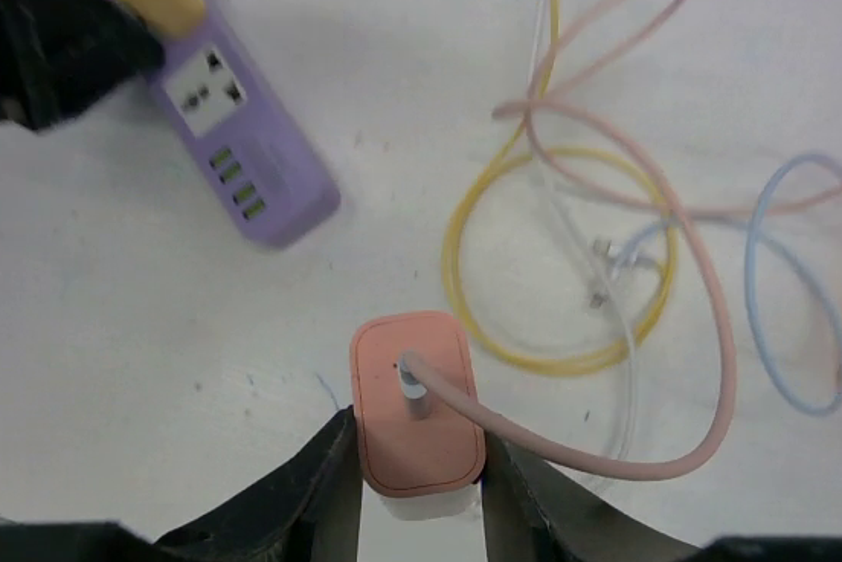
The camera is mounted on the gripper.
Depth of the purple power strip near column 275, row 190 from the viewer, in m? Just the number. 0.288
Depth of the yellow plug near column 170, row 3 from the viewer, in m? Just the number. 0.273
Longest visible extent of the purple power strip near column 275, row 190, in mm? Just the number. 110
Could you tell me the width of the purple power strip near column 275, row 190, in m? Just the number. 0.050
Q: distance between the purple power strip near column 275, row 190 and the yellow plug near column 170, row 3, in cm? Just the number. 9.5
